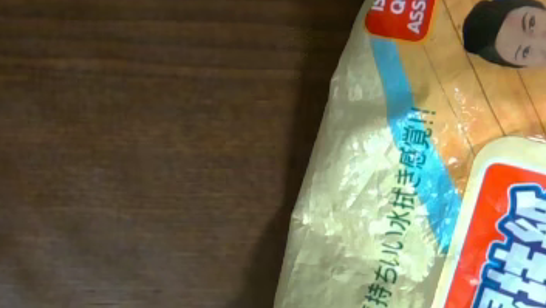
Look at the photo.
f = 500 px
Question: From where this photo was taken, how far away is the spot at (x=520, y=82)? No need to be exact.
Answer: ~5 inches.

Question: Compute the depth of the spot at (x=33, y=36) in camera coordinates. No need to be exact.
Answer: ~7 inches.

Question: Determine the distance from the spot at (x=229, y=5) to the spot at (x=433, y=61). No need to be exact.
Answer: ~3 inches.

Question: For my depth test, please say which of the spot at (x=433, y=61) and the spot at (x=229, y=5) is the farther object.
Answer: The spot at (x=229, y=5).

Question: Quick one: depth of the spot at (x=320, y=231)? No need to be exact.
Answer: ~6 inches.

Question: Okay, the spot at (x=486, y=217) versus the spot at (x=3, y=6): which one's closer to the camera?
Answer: The spot at (x=486, y=217).

